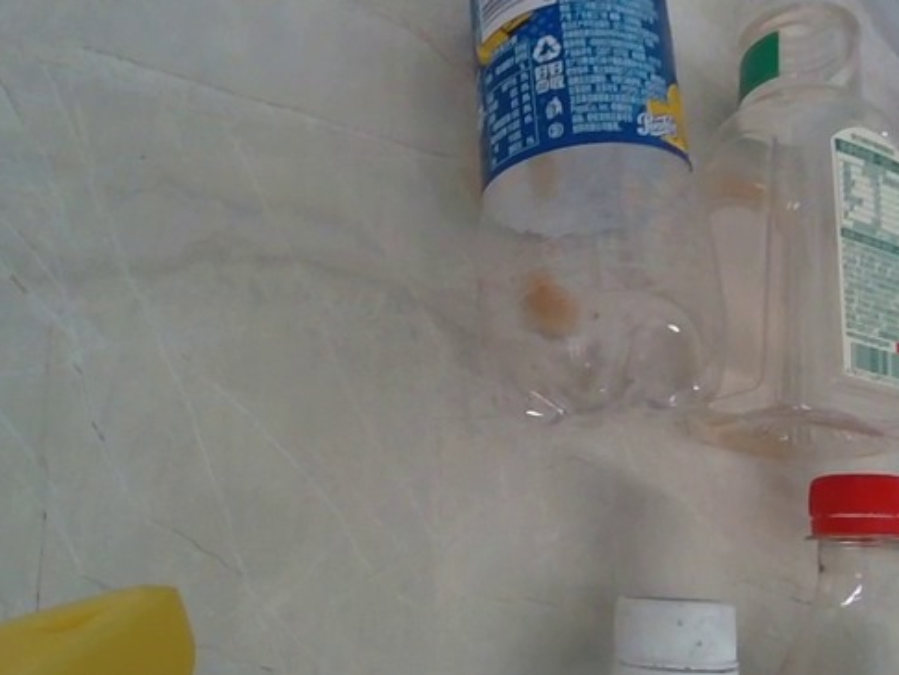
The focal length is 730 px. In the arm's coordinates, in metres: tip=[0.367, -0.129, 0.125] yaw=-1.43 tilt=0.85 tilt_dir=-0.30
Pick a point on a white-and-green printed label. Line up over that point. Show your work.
White-and-green printed label: pixel (873, 178)
Going straight down, the gripper lands at: (370, 597)
Error right in the image ≈ 0.121 m
Error up in the image ≈ 0.113 m
Image right, in the arm's axes = (cos(yaw), sin(yaw)) = (cos(-1.43), sin(-1.43)) = (0.140, -0.990)
Image up, in the arm's axes = (-sin(yaw), cos(yaw)) = (0.990, 0.140)
Move = error right × image right + error up × image up = 0.121 × (0.140, -0.990) + 0.113 × (0.990, 0.140) = (0.129, -0.104) m
Goal = tip + move = (0.367, -0.129) + (0.129, -0.104) = (0.496, -0.233) m
Length of the move = √(0.129² + (-0.104)²) = 0.166 m
Lined up to begin with (within 0.02 m)? 0.166 ≥ 0.02, so no
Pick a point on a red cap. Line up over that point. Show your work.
Red cap: pixel (851, 505)
Going straight down, the gripper lands at: (370, 597)
Error right in the image ≈ 0.121 m
Error up in the image ≈ 0.023 m
Image right, in the arm's axes = (cos(yaw), sin(yaw)) = (cos(-1.43), sin(-1.43)) = (0.140, -0.990)
Image up, in the arm's axes = (-sin(yaw), cos(yaw)) = (0.990, 0.140)
Move = error right × image right + error up × image up = 0.121 × (0.140, -0.990) + 0.023 × (0.990, 0.140) = (0.040, -0.117) m
Goal = tip + move = (0.367, -0.129) + (0.040, -0.117) = (0.407, -0.246) m
Length of the move = √(0.040² + (-0.117)²) = 0.124 m
Lined up to begin with (within 0.02 m)? 0.124 ≥ 0.02, so no
